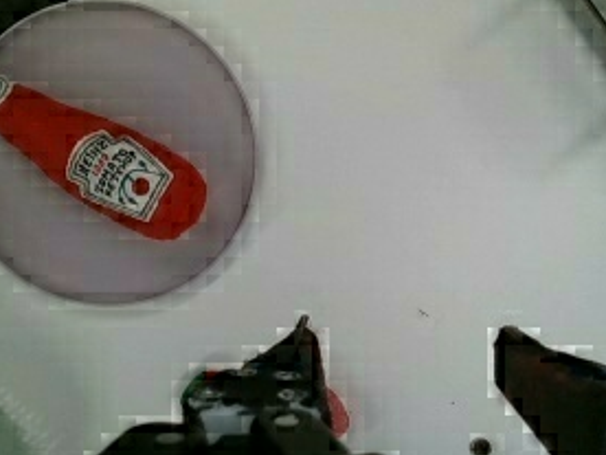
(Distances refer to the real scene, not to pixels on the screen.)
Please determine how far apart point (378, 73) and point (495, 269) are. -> 0.173 m
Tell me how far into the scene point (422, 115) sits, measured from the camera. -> 0.520 m
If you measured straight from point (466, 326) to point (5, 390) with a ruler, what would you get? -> 0.352 m
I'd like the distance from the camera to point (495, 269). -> 0.519 m
